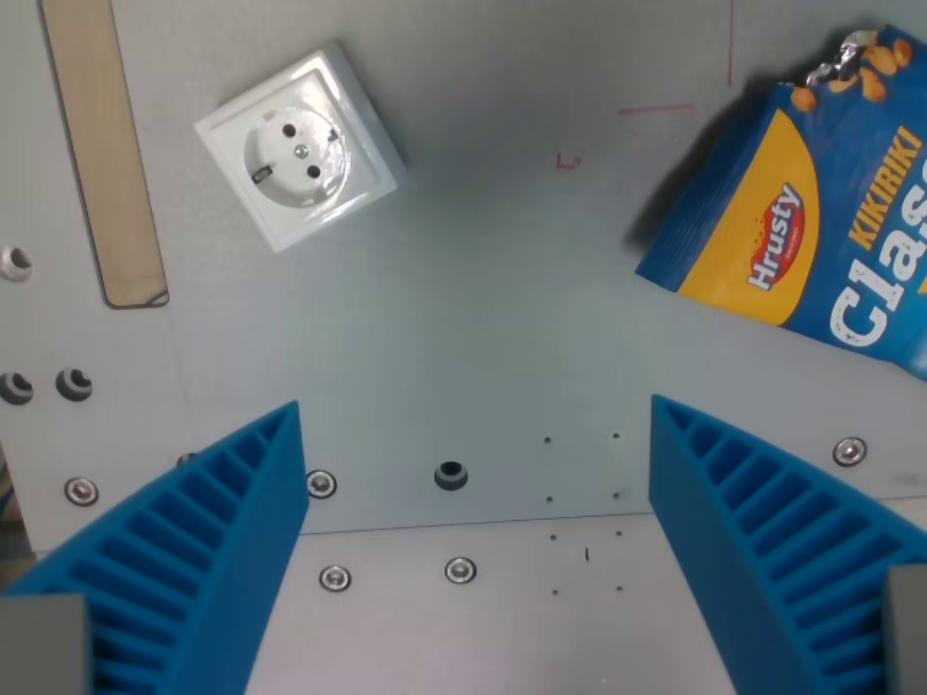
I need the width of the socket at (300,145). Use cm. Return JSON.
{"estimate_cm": 6.7}

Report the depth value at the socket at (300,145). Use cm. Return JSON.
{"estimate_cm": 37.0}

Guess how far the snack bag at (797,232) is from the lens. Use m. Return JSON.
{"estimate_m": 0.395}

